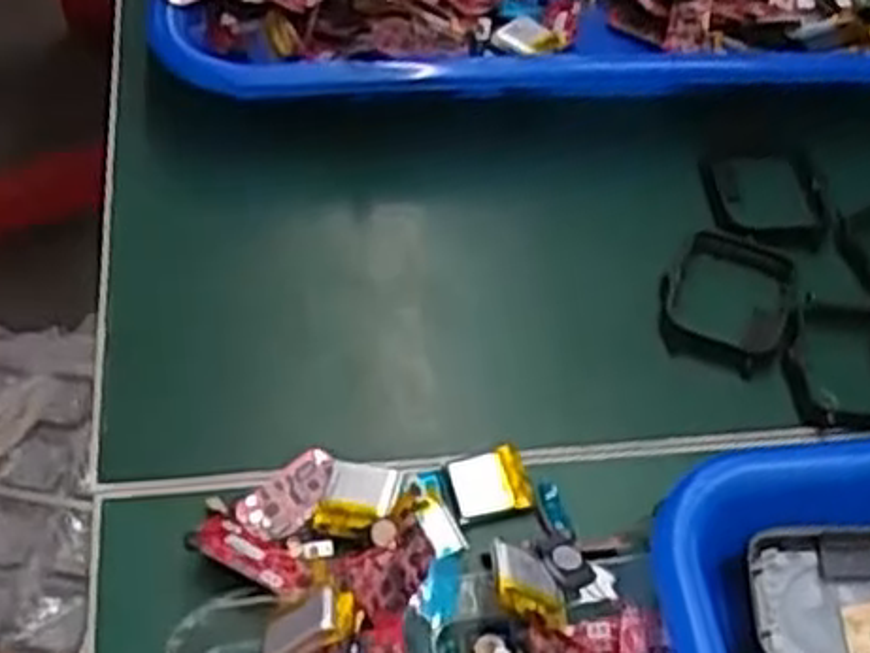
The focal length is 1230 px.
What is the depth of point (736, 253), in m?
0.363
